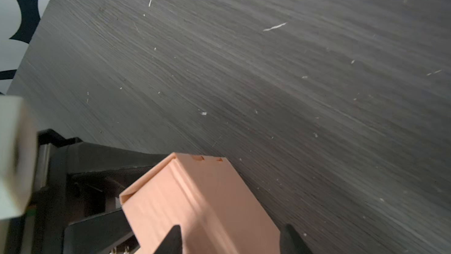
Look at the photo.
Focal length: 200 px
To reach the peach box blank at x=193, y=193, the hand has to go left.
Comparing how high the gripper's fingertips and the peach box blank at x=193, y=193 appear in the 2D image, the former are lower.
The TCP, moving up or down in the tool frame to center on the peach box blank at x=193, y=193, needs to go 7 millimeters up.
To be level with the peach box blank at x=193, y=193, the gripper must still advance 17 millimeters.
